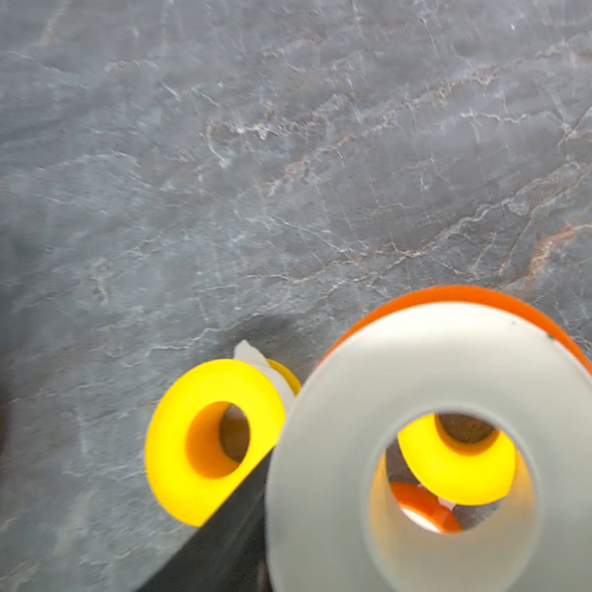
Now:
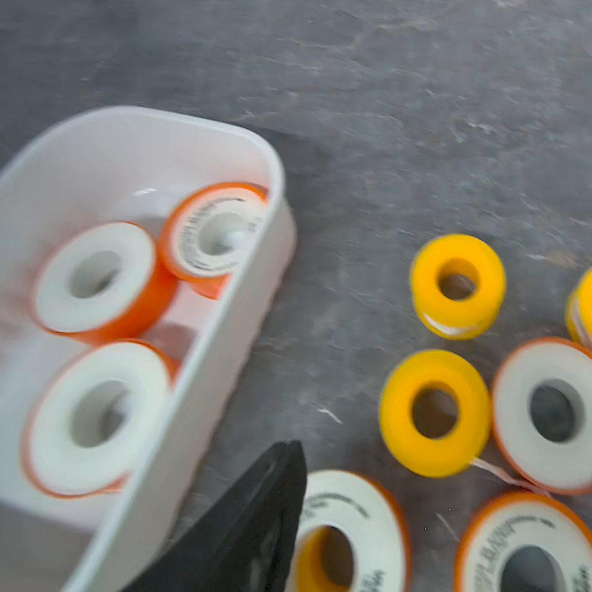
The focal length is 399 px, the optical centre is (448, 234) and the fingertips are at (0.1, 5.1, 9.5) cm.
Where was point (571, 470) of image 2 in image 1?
out of view
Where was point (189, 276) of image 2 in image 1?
out of view
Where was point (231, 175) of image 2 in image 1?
out of view
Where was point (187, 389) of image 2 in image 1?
out of view
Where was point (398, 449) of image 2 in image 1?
out of view
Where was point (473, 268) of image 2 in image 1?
[241, 410]
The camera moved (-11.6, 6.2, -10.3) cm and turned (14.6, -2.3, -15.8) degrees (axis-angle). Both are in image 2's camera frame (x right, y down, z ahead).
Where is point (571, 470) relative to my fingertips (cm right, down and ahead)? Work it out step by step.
In image 1: out of view, so can't triangulate
Depth by eye ≈ 20.0 cm
Right of the camera ≈ 6.2 cm
Down from the camera ≈ 11.1 cm
Offset = (right, down, depth) - fingertips = (6.2, 11.1, 20.0) - (0.1, 5.1, 9.5) = (6.1, 6.0, 10.5) cm
Is that point where the fingertips would close? no
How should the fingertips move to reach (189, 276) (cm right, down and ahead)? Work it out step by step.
In image 1: out of view, so can't triangulate
Depth by eye ≈ 24.2 cm
Right of the camera = (x - centre x) × depth / focal length = (189 - 448) × 24.2 / 399 = -15.7 cm
Down from the camera = (y - centre y) × depth / focal length = (276 - 234) × 24.2 / 399 = 2.5 cm
Offset = (right, down, depth) - fingertips = (-15.7, 2.5, 24.2) - (0.1, 5.1, 9.5) = (-15.8, -2.6, 14.7) cm
Is that point where the fingertips would close? no
